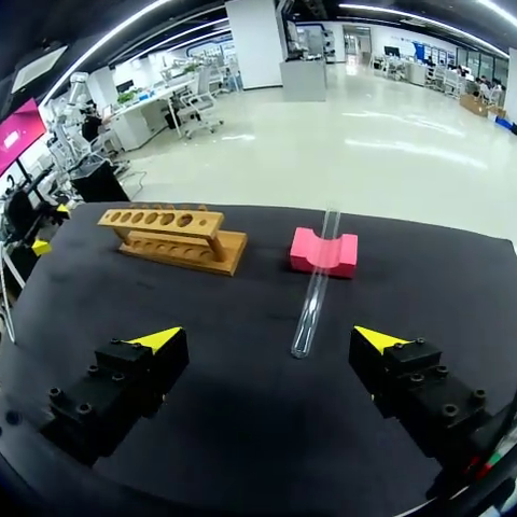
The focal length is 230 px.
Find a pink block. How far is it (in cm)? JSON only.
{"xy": [335, 255], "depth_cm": 27.2}
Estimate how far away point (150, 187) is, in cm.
200.2
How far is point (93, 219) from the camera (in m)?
0.461
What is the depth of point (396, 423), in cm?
16.1
